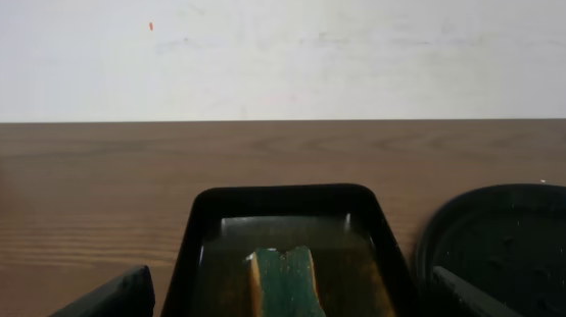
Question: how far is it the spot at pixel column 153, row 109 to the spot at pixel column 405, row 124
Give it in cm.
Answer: 45.3 cm

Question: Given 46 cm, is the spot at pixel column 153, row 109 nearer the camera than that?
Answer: no

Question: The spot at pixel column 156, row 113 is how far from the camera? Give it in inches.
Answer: 23.8 in

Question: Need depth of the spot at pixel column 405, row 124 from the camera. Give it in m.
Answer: 0.596 m

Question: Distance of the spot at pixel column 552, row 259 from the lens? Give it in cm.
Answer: 31.2 cm

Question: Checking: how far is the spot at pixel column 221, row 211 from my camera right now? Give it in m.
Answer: 0.359 m

